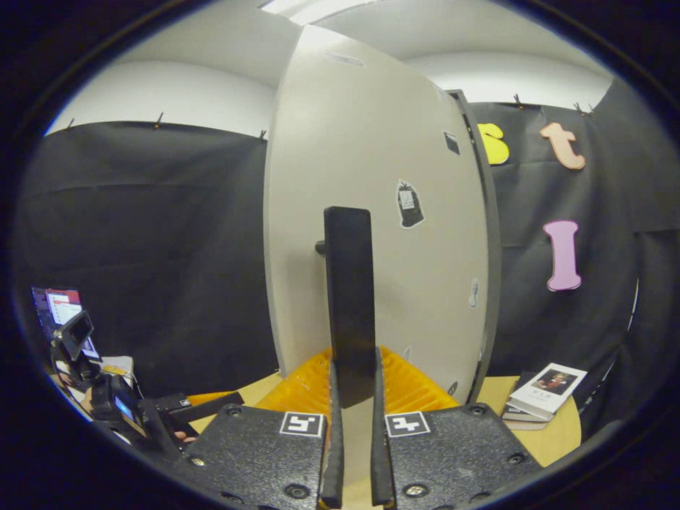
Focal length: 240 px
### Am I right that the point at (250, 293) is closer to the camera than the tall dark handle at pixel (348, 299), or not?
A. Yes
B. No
B

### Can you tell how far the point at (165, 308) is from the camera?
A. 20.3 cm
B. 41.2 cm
B

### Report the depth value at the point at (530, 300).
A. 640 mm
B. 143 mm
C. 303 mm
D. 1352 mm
A

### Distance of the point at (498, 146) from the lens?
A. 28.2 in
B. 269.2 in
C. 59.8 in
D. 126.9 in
A

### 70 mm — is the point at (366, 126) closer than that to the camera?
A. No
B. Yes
A

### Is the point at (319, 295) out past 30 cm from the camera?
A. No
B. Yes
A

